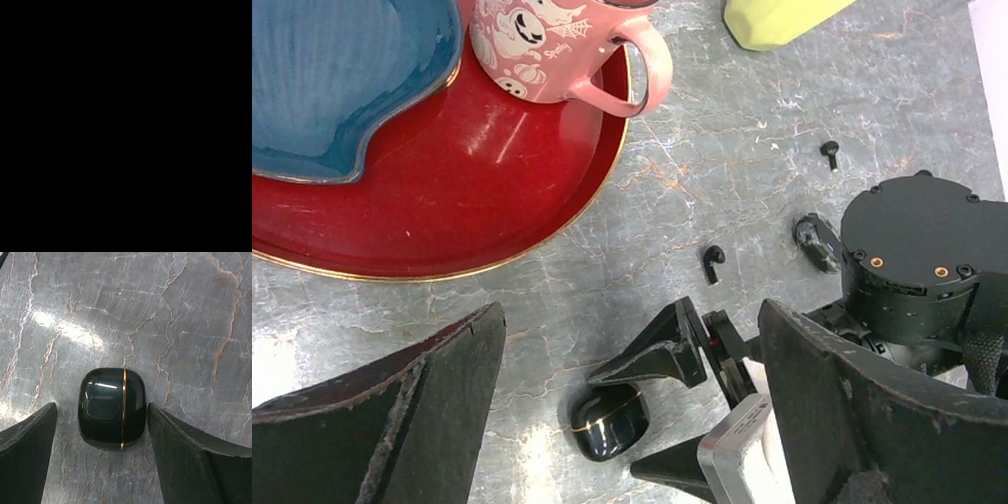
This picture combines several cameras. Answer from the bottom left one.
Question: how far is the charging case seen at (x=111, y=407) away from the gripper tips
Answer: about 1.9 cm

